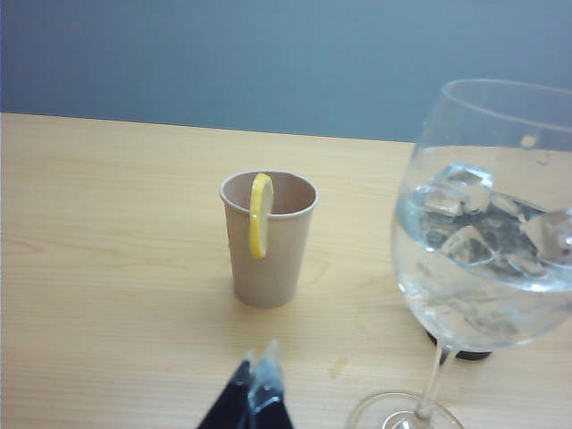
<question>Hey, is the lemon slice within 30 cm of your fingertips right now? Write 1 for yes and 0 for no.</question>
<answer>1</answer>
